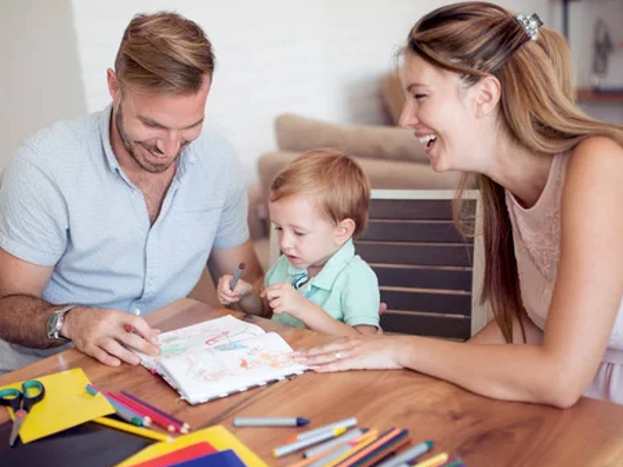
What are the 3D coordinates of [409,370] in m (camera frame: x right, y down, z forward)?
(0.16, 0.22, 1.31)

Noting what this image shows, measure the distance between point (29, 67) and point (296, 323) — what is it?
225 centimetres

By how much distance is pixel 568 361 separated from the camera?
1.19 meters

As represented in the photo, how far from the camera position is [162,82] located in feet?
5.53

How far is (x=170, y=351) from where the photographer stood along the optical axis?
4.66 ft

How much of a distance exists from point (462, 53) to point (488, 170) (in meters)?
0.25

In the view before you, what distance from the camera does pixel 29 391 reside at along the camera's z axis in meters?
1.27

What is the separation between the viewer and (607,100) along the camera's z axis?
6.18 metres

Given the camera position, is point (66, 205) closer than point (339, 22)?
Yes

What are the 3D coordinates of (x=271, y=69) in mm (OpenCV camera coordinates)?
(-193, -792, 3940)

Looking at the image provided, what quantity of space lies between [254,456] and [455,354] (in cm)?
37

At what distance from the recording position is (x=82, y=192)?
1.85 m

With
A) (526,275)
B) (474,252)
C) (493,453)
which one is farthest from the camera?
(474,252)

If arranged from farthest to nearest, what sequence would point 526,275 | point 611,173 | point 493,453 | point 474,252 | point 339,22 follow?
point 339,22 → point 474,252 → point 526,275 → point 611,173 → point 493,453

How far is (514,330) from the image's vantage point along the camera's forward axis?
170 centimetres

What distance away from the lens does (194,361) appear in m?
1.36

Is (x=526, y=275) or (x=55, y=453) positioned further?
(x=526, y=275)

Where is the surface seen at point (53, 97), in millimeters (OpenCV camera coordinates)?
(-1087, -574, 3472)

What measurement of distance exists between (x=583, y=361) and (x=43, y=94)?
289 cm

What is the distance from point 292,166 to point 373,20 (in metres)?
3.09

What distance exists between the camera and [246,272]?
2.17 m

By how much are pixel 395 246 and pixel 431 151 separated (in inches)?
24.7

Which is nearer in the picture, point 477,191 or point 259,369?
point 259,369
